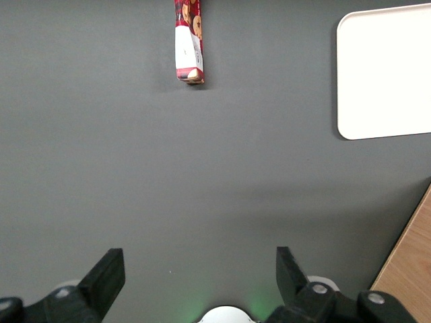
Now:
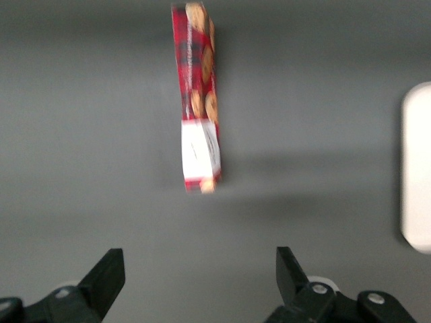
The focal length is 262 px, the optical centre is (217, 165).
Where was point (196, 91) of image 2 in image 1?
[186, 5]
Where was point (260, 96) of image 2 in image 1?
[234, 21]
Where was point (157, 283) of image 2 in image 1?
[151, 170]
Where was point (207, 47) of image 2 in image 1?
out of view
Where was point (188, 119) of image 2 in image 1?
[179, 24]
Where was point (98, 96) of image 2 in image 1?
[111, 16]
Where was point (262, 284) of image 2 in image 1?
[232, 172]
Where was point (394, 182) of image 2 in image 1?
[330, 91]
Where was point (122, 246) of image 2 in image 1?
[125, 139]
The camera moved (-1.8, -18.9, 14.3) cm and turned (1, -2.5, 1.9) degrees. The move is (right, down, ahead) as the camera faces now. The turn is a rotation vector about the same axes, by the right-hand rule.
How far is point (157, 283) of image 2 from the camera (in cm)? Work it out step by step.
In image 1: (151, 170)
Lens distortion: small
Corrected for the turn = (151, 170) rotated by (-1, 2.5, -1.9) degrees = (163, 176)
Shift in y = 176 - 283 = -107 px
Pixels from centre = 176 - 165 = 11 px
Depth = (focal length · move down - pixels from centre · move ahead) / shift = (262 · (-18.9) - 11 · 14.3) / (-107) = (-4951.8 - 157.3) / (-107) = -5109.1 / (-107) = 47.7 cm
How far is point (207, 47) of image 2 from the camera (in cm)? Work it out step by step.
In image 1: out of view, so can't triangulate
Depth ≈ 36.0 cm
